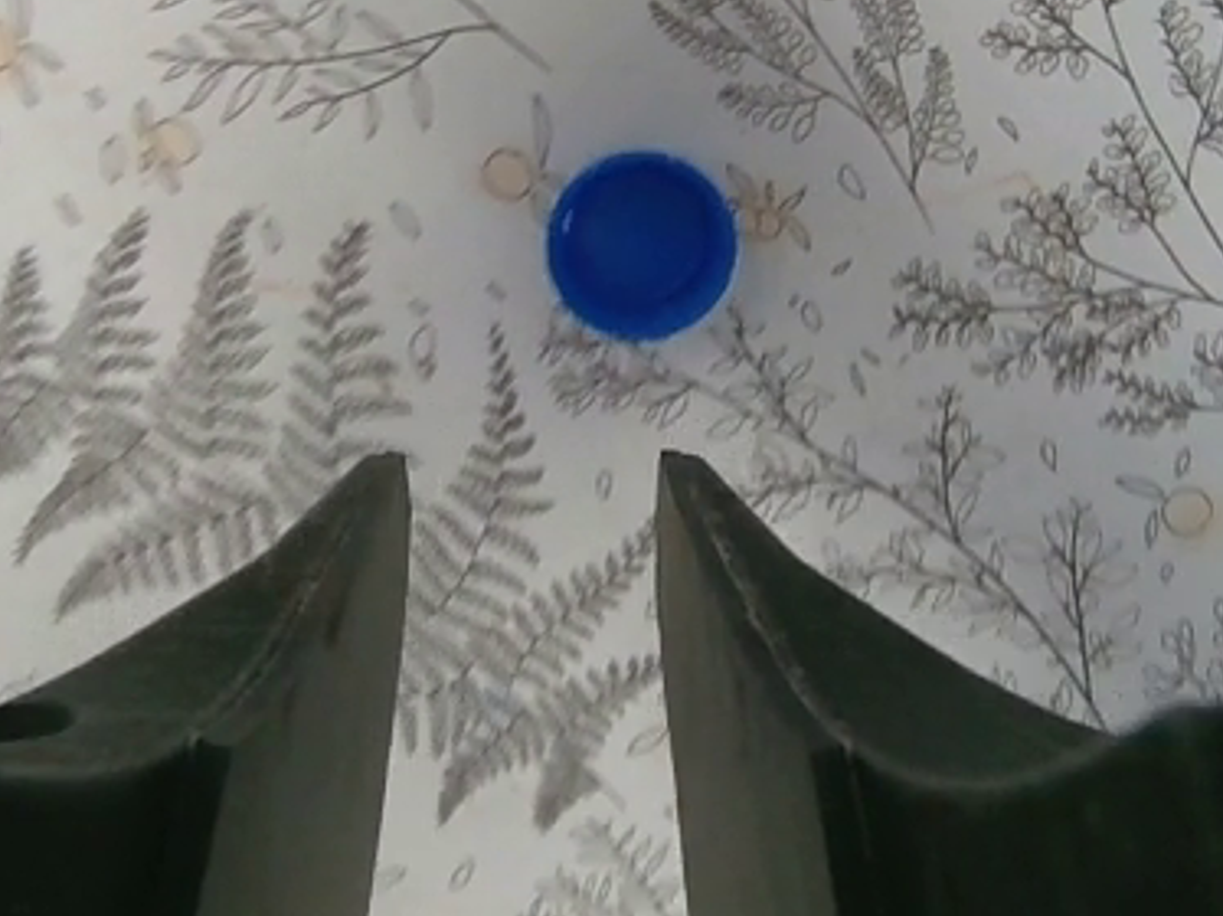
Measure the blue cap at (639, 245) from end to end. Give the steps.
True span ~ 3.1 cm
Edges: (547, 245), (737, 245)
Span in the image = 737 - 547 = 190 px
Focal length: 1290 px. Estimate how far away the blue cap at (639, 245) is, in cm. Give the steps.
Depth = focal length * true span / span in the image = 1290 * 3.1 / 190 = 21.0 cm
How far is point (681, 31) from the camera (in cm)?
20.9
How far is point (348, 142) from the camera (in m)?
0.214
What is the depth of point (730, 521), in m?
0.116
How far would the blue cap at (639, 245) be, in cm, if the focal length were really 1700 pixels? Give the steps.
Depth = focal length * true span / span in the image = 1700 * 3.1 / 190 = 27.7 cm
